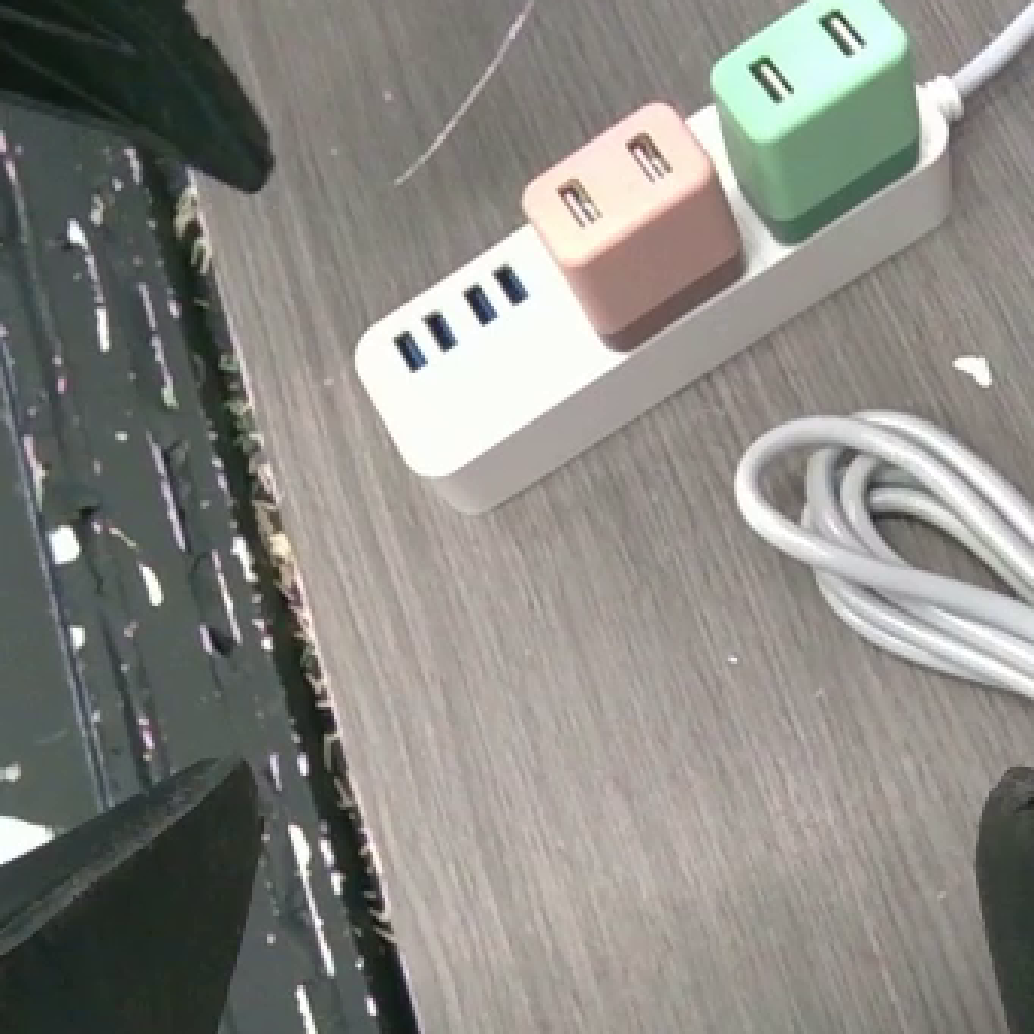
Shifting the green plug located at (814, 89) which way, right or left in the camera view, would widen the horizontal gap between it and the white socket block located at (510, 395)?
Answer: Right
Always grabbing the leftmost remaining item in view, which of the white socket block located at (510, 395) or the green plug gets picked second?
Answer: The green plug
